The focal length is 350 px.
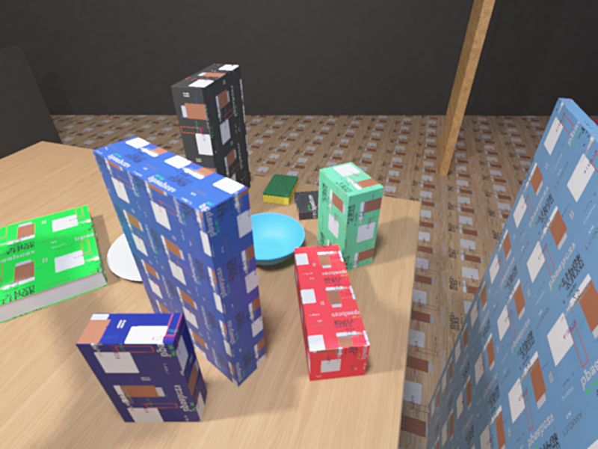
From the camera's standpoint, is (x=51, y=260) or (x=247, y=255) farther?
(x=51, y=260)

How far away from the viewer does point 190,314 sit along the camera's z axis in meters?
0.45

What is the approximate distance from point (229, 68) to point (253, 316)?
20.29 inches

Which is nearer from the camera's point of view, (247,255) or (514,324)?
(247,255)

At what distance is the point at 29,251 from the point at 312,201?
557 millimetres

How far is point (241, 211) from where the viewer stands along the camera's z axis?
1.115 feet

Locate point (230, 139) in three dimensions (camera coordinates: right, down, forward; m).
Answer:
(-0.144, -0.178, 0.736)

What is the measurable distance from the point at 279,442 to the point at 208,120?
513 mm

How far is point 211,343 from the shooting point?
1.484ft

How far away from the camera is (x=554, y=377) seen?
476mm

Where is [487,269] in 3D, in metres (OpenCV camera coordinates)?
(0.475, 0.114, 0.882)

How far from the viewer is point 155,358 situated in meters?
0.35

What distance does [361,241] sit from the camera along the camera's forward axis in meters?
0.61

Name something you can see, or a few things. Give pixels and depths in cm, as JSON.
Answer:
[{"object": "bowl", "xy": [275, 237], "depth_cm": 71.8}, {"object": "box", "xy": [214, 121], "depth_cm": 65.5}]

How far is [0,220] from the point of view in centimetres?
78.3

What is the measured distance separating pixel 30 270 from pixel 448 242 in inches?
78.75

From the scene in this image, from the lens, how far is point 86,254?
2.083ft

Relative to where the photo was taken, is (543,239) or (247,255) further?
(543,239)
